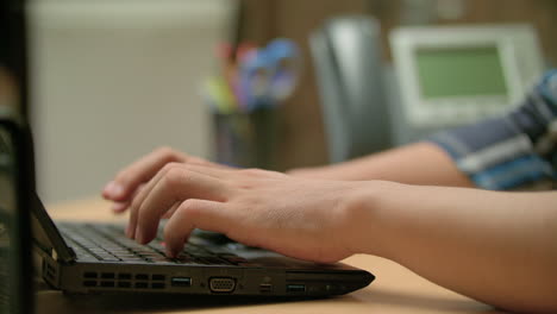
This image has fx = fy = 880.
The laptop at (171, 275) appears at a camera distance of 52 cm.
The estimated depth of the laptop keyboard from the camera is 56 cm.
Comparing how far the pen holder and the spot at (1, 269) are from the camera, the farther is the pen holder.
